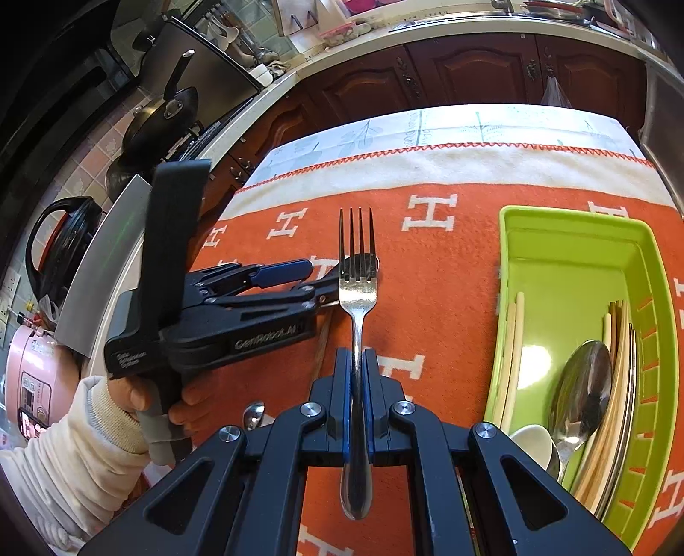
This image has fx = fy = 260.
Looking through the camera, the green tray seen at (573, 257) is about 134 millimeters away.
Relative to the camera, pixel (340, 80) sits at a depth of 613 millimeters.
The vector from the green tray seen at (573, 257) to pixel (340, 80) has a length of 818 millimeters.
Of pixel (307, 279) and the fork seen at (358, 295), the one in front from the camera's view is the fork seen at (358, 295).
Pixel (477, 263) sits 179 millimeters from the camera.
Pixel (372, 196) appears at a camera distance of 262 millimeters.
